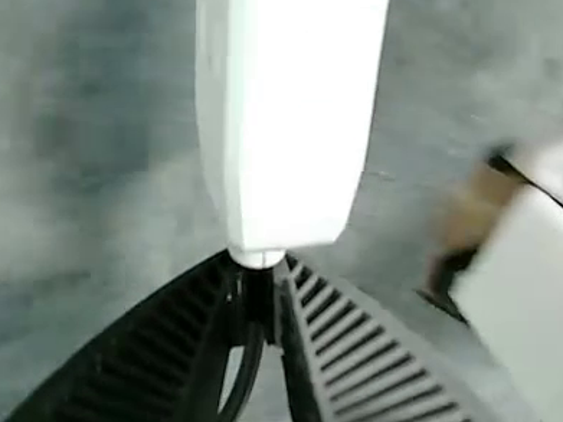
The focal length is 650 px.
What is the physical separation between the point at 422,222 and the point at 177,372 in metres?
0.12

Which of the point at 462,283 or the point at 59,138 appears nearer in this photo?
the point at 59,138

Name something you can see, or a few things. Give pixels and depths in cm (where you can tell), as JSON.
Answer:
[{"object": "white block", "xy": [290, 65], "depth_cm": 8.8}, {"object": "black cord", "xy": [241, 380]}]

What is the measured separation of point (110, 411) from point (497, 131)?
0.454ft

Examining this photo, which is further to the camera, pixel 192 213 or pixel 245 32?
pixel 192 213

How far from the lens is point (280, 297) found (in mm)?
113

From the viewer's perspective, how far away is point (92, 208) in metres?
0.16

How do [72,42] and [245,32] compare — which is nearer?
[245,32]

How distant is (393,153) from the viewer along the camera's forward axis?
180mm

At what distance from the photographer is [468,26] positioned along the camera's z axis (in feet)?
0.54

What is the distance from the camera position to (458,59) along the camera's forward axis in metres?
0.17

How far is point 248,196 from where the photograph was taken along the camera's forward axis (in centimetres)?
10.0

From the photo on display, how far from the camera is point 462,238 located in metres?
0.20

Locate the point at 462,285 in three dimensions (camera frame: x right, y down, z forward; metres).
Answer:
(0.056, 0.023, 0.202)

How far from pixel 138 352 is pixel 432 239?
5.03 inches

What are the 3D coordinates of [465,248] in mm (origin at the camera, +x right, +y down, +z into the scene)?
(58, 12, 207)

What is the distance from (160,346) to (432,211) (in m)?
0.12

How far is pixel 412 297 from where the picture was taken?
22.0 centimetres
